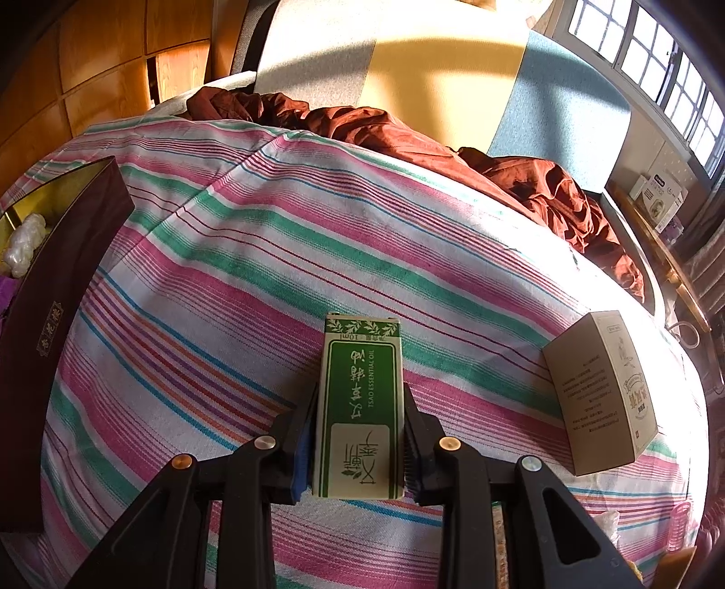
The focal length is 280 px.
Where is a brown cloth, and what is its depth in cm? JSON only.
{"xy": [534, 187], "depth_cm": 32.0}
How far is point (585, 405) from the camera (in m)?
0.122
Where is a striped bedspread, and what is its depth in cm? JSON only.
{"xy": [255, 229], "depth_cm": 16.9}
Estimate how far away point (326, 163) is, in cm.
22.4
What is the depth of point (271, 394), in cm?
11.9
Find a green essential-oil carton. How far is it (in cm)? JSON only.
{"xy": [358, 444], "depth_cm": 8.8}
